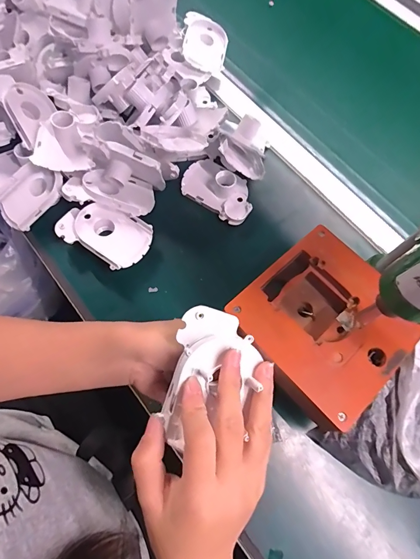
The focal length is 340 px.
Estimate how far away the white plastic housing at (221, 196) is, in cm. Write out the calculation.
Opposite edges: (186, 170), (251, 211)
Real size ≈ 10.2 cm
Apparent size = √((251 − 186)² + (211 − 170)²) = 77 px
Distance from the camera = focal length × real size / apparent size = 340 × 10.2 / 77 = 45.0 cm
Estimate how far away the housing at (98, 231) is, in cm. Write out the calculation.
Opposite edges: (69, 210), (145, 255)
Real size ≈ 10.5 cm
Apparent size = √((145 − 69)² + (255 − 210)²) = 88 px
Distance from the camera = focal length × real size / apparent size = 340 × 10.5 / 88 = 40.6 cm
